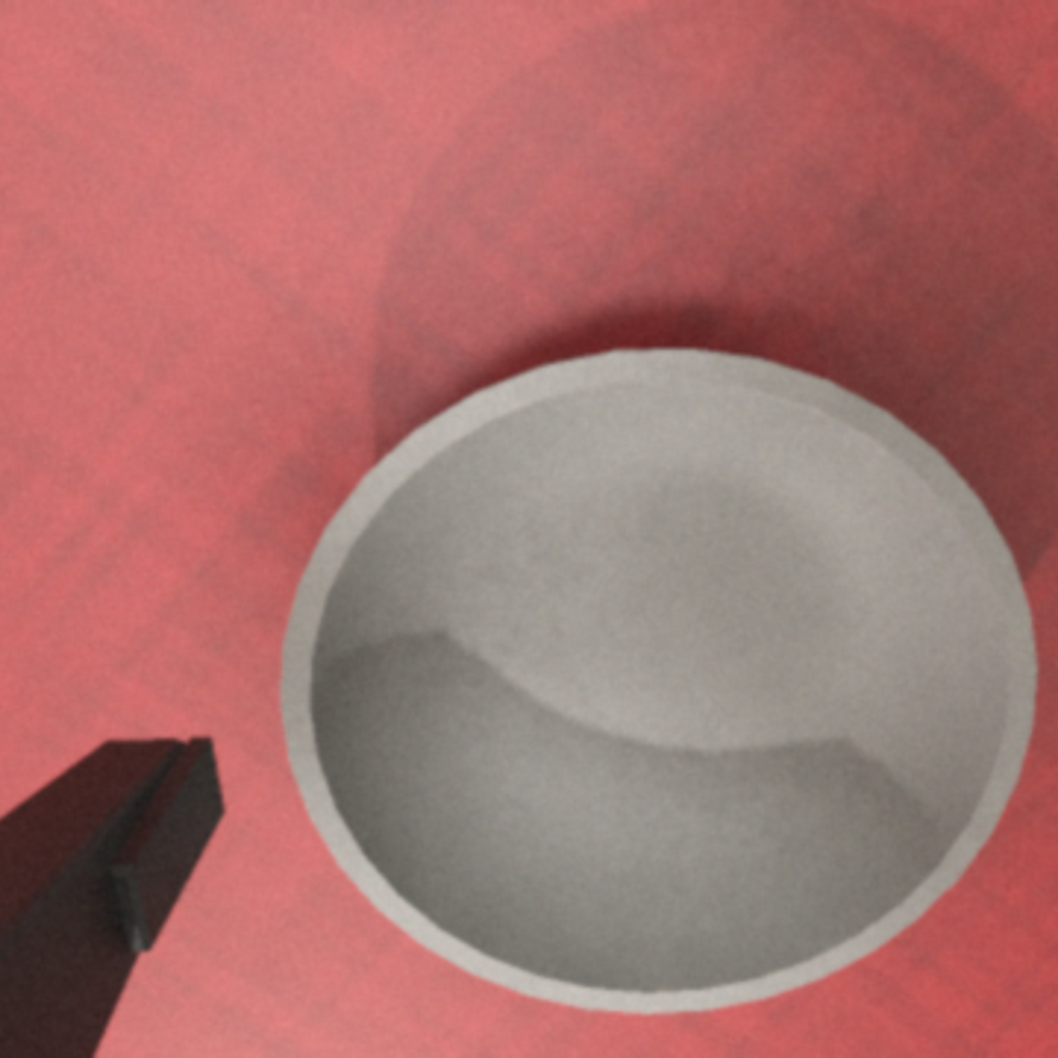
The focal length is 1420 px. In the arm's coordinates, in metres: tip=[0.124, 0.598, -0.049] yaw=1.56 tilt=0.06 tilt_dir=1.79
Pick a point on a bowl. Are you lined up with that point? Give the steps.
Bowl: pixel (659, 680)
Going straight down, the gripper lands at: (696, 582)
Gap right in the picture ≈ -0.004 m
Gap up in the picture ≈ -0.012 m
Picture right, in the arm's axes = (cos(yaw), sin(yaw)) = (cos(1.56), sin(1.56)) = (0.011, 1.000)
Picture up, in the arm's axes = (-sin(yaw), cos(yaw)) = (-1.000, 0.011)
Move = gap right × picture right + gap up × picture up = -0.004 × (0.011, 1.000) + (-0.012) × (-1.000, 0.011) = (0.012, -0.004) m
Target = tip + move = (0.124, 0.598) + (0.012, -0.004) = (0.136, 0.594) m
Length of the move = √(0.012² + (-0.004)²) = 0.013 m
Lined up (within 0.02 m)? 0.013 < 0.02, so yes
